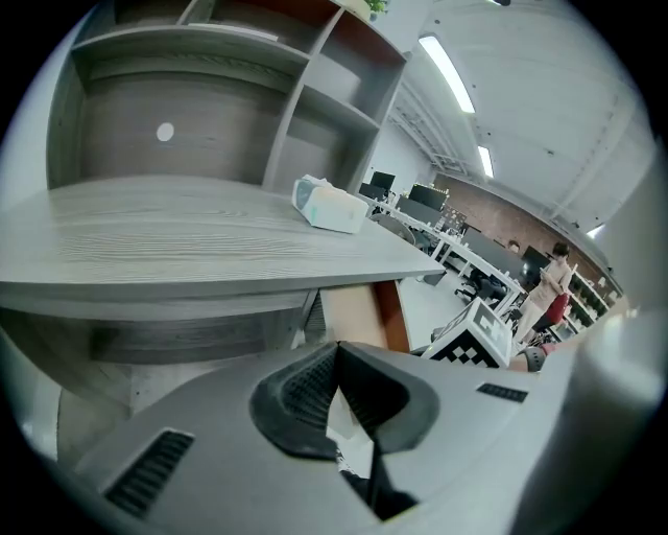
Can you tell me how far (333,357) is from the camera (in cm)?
9.6

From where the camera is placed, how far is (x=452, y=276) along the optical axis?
3.112 metres

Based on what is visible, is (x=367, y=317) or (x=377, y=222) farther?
(x=377, y=222)

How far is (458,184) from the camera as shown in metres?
3.562

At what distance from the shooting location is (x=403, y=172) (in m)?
3.636

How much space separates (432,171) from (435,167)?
0.559 ft

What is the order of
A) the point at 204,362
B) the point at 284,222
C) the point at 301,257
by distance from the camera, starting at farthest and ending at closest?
1. the point at 204,362
2. the point at 284,222
3. the point at 301,257

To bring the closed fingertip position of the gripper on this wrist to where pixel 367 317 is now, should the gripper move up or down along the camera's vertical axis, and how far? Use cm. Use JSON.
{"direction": "down", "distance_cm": 5.1}

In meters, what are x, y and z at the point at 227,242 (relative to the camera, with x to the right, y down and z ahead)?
(-0.085, -0.019, 0.114)

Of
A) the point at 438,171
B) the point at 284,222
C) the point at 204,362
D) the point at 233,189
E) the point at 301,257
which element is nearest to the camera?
the point at 301,257

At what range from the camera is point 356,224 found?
244mm

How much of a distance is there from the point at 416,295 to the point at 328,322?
192.4 cm

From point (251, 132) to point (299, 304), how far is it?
0.460 meters

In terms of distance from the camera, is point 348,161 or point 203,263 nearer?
point 203,263

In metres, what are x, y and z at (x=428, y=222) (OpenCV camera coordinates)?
(1.379, -0.631, 2.003)

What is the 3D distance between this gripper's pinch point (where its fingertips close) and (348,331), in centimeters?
17.4

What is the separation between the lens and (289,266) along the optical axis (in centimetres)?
11.7

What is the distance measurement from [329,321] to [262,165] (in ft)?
1.472

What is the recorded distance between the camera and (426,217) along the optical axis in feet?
6.629

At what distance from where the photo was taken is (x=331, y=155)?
462 millimetres

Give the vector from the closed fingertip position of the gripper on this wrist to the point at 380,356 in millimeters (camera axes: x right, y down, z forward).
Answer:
(20, -1, -29)

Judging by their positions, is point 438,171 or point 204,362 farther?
point 438,171

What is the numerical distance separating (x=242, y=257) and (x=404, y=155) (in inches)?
184.00

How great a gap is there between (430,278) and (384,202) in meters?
1.558

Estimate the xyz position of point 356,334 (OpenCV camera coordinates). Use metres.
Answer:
(0.046, 0.128, 0.278)

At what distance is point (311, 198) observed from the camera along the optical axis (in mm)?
203

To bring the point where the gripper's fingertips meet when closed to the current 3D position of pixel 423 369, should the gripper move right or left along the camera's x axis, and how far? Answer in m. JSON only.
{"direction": "right", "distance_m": 0.037}
